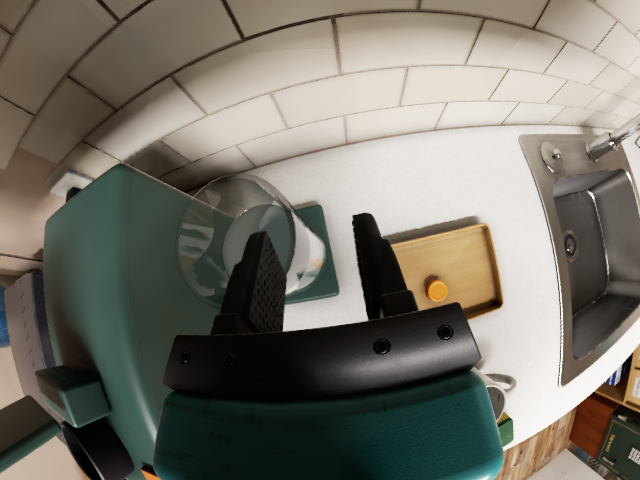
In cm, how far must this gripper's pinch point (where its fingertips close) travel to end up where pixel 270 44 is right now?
17.8

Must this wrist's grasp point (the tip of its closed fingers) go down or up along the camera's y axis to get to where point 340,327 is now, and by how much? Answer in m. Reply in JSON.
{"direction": "down", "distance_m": 0.019}

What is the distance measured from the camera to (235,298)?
0.290ft

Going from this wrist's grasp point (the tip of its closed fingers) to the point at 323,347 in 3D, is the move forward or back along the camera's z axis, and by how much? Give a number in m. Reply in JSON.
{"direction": "back", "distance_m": 0.070}

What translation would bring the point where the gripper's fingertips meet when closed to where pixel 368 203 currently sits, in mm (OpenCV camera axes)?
(72, -58, 213)

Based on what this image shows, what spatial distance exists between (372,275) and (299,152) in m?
0.315

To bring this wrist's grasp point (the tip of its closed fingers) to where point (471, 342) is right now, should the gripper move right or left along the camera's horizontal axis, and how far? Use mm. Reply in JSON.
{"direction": "right", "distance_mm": 42}

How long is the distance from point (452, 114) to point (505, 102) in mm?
100

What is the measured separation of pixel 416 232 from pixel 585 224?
66.9cm

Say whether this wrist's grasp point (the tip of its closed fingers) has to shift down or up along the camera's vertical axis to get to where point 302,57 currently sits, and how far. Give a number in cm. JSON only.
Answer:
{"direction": "up", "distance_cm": 17.3}

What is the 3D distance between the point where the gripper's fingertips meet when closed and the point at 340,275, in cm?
21.2

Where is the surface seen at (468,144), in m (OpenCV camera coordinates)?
(0.249, -0.160, 0.333)

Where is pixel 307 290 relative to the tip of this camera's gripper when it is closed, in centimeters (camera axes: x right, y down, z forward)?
(-1.5, 6.2, 18.8)

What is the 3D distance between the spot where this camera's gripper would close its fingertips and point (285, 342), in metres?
0.072

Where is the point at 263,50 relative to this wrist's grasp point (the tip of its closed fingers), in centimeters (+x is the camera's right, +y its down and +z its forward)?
(-4.7, -16.9, 3.0)

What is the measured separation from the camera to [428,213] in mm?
330

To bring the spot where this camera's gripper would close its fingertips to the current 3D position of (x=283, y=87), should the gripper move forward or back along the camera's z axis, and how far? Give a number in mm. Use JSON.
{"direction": "forward", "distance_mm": 86}

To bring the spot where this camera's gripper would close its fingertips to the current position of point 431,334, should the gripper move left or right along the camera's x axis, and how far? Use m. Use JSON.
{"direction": "right", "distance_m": 0.032}

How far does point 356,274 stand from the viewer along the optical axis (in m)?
0.333

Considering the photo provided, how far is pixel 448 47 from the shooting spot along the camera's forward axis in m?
0.170
